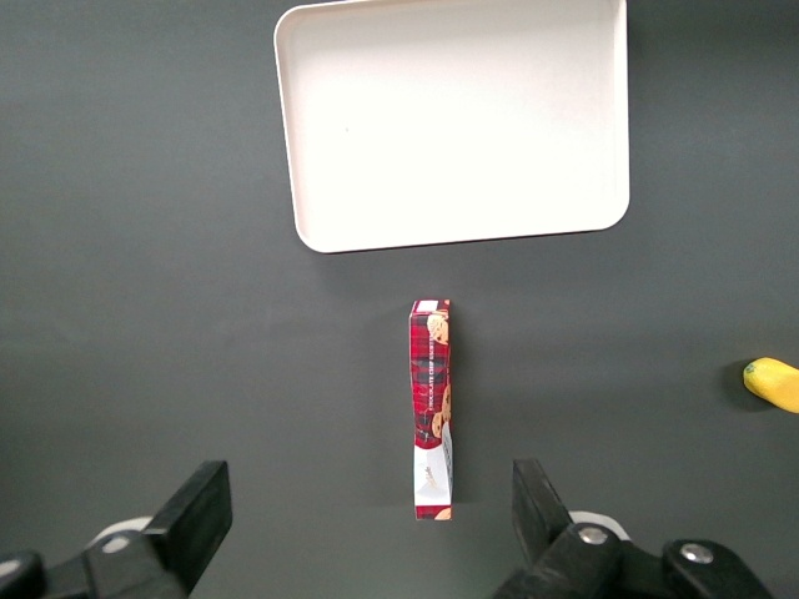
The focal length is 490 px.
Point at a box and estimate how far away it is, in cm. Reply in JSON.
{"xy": [433, 404], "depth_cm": 48.8}
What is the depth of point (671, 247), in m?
0.541
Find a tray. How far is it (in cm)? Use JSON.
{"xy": [313, 187], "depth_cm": 54.3}
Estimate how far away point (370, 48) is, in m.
0.517
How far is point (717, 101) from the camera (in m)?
0.514
